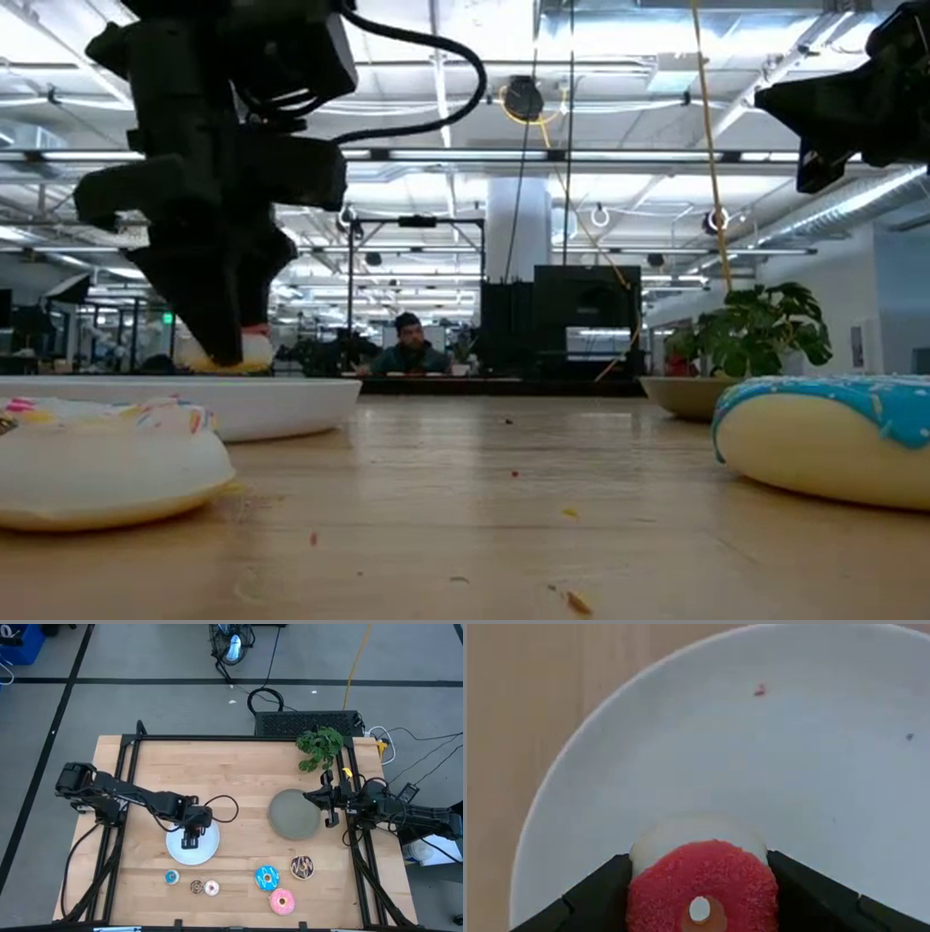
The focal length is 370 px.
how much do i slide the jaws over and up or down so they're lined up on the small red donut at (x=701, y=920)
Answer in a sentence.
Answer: For the TCP to aim directly at the small red donut at (x=701, y=920), the required in-plane correction is 0.0 centimeters right and 0.3 centimeters down.
